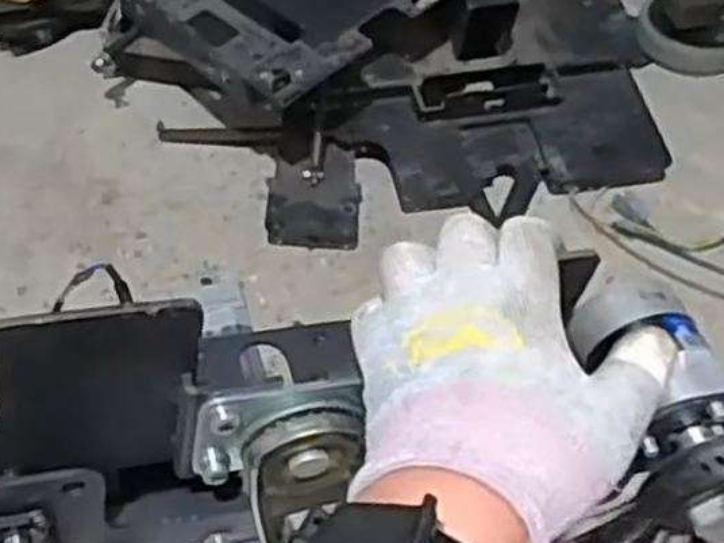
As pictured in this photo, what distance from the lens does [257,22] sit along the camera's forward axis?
1.20 metres

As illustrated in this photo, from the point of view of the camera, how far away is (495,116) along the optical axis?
1212mm

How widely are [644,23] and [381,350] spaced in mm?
1098

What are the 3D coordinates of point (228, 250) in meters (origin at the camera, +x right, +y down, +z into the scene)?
(-0.158, -0.025, 1.141)

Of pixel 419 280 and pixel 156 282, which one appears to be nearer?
pixel 419 280

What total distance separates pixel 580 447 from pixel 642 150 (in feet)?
3.08

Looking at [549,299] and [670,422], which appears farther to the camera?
[670,422]

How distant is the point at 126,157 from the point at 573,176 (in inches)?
21.82

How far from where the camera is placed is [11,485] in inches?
16.81

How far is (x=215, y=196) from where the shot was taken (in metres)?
1.17

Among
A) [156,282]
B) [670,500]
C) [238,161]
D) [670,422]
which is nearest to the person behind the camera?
[670,500]

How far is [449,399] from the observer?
361mm

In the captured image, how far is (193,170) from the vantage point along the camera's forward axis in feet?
3.91

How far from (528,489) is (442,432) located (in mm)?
32

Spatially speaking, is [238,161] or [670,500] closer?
[670,500]

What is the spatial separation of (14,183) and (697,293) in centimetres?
79.9

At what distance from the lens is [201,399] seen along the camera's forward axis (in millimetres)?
426

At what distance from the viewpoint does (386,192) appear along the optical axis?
1219mm

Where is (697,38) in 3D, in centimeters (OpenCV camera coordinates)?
(44.6, -31.7, 135.3)

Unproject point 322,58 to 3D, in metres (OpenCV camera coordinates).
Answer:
(-0.044, -0.238, 1.070)

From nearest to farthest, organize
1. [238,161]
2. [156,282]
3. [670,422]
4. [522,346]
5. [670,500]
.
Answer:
1. [522,346]
2. [670,500]
3. [670,422]
4. [156,282]
5. [238,161]

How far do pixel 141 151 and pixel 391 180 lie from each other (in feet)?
1.06

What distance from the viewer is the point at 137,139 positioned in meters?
1.24
